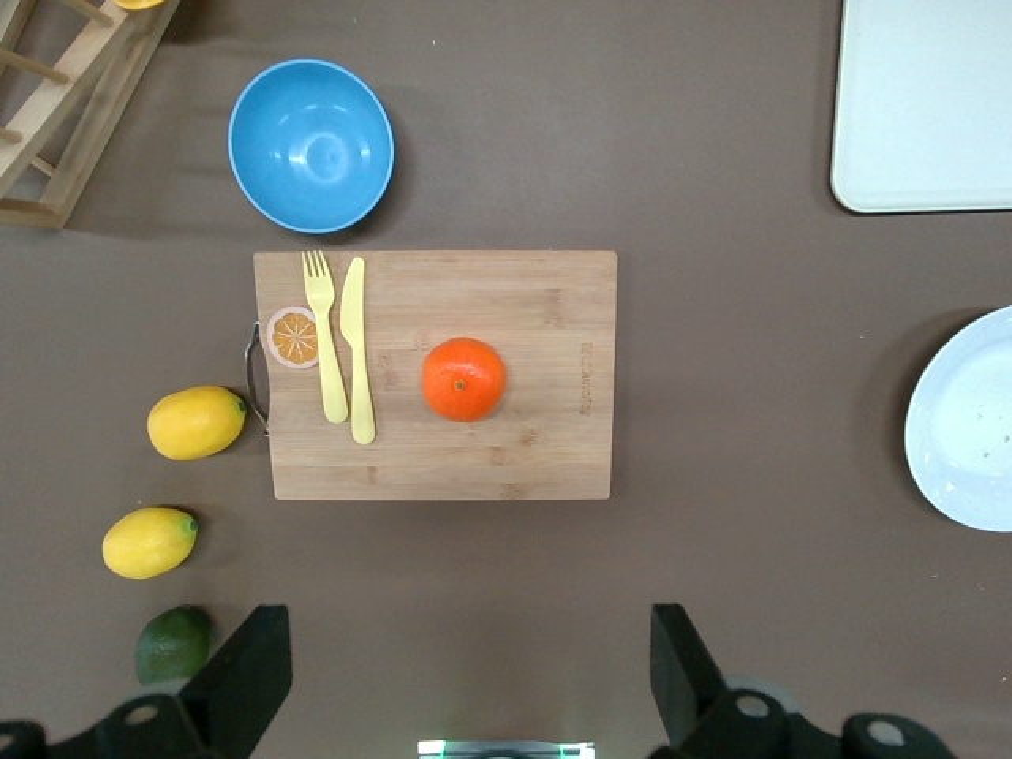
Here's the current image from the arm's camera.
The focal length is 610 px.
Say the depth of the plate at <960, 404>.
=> That's 0.588 meters.
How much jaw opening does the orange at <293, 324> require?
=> About 0.046 meters across.
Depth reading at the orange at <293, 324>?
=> The camera is 0.560 meters from the orange at <293, 324>.
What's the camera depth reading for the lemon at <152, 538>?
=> 0.558 meters from the camera.
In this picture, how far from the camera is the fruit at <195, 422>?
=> The depth is 0.537 meters.
